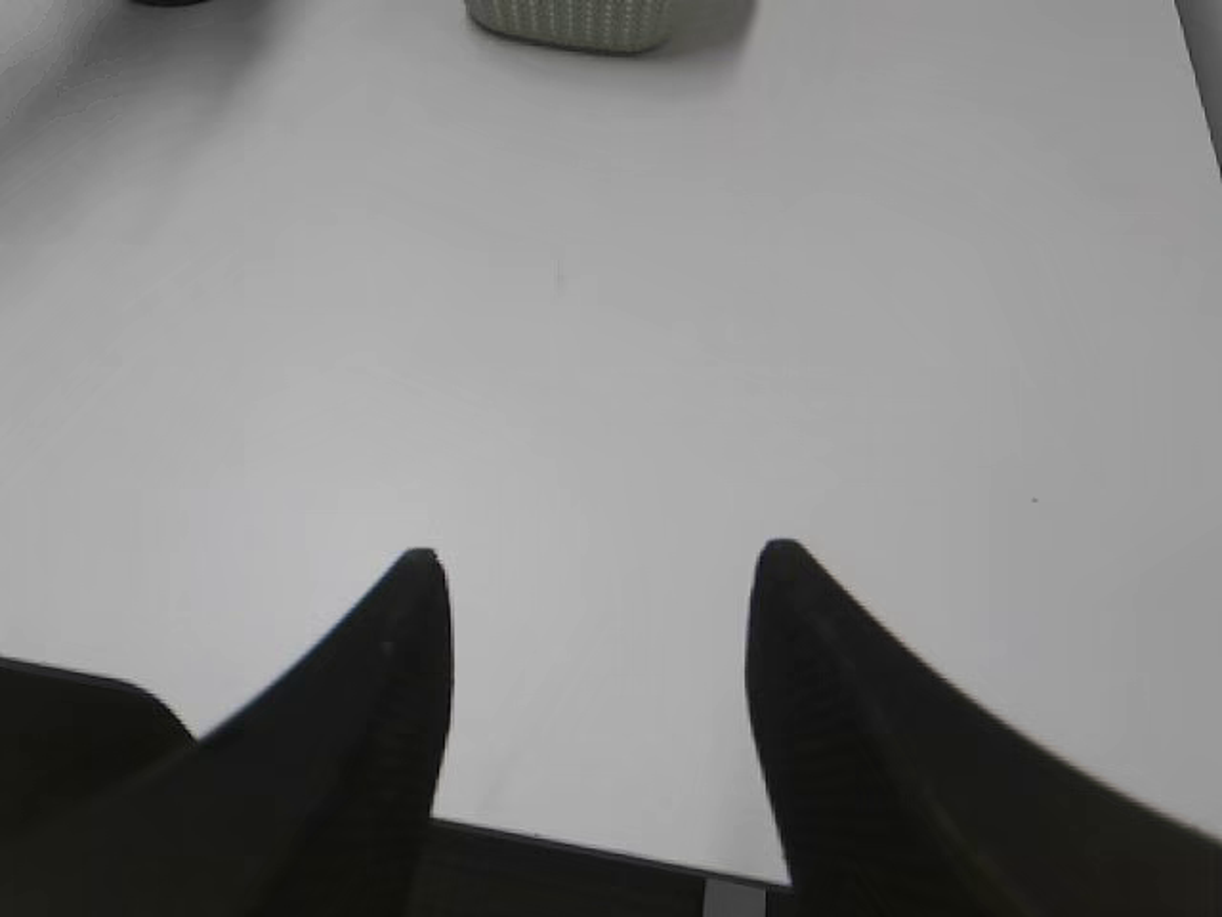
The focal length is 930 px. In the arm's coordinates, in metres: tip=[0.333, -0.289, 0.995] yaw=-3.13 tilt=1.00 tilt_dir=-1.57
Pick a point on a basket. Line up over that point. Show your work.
Basket: pixel (613, 27)
Where the gripper would land: (589, 861)
Error right in the picture ≈ 0.015 m
Error up in the picture ≈ 0.391 m
Picture right, in the arm's axes = (cos(yaw), sin(yaw)) = (cos(-3.13), sin(-3.13)) = (-1.000, -0.012)
Picture up, in the arm's axes = (-sin(yaw), cos(yaw)) = (0.012, -1.000)
Move = error right × picture right + error up × picture up = 0.015 × (-1.000, -0.012) + 0.391 × (0.012, -1.000) = (-0.010, -0.391) m
Target = tip + move = (0.333, -0.289) + (-0.010, -0.391) = (0.323, -0.680) m
Length of the move = √((-0.010)² + (-0.391)²) = 0.391 m
Lined up before moving (within 0.02 m)? 0.391 ≥ 0.02, so no
